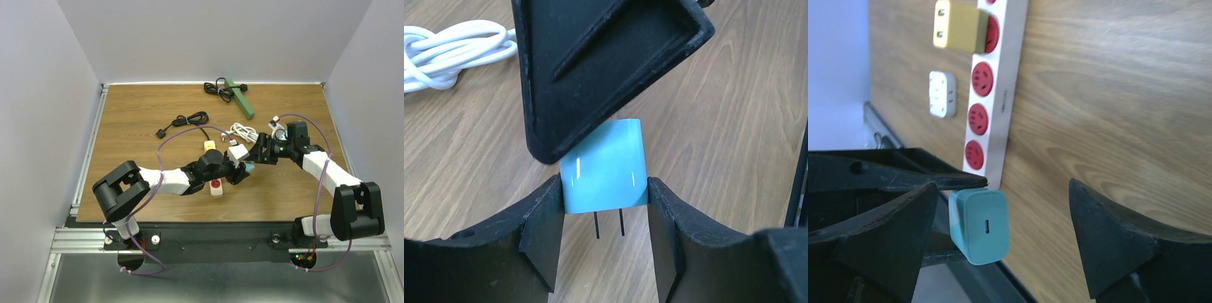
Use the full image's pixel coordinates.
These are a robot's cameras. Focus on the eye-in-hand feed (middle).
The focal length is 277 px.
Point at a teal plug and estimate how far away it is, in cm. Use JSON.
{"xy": [604, 165], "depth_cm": 12.8}
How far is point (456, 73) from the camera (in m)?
0.263
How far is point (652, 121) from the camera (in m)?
0.284
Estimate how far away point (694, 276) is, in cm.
6.3
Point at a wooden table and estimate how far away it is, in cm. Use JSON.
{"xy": [729, 119], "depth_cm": 29.7}
